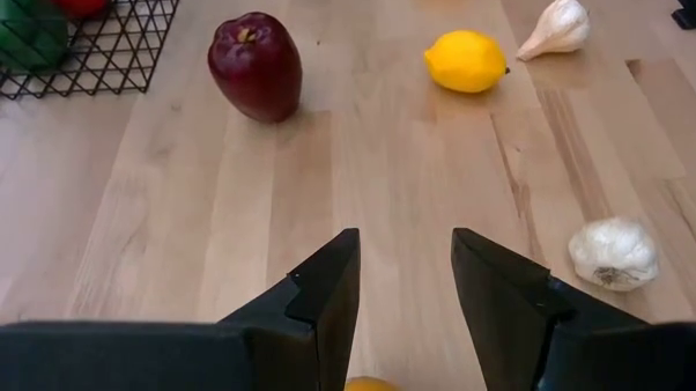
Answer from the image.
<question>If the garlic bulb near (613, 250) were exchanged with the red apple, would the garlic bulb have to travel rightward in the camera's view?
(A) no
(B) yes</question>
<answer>(A)</answer>
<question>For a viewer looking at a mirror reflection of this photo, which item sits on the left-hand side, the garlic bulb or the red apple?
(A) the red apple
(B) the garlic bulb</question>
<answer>(B)</answer>
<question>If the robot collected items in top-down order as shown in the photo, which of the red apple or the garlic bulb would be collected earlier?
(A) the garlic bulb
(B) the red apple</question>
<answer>(B)</answer>
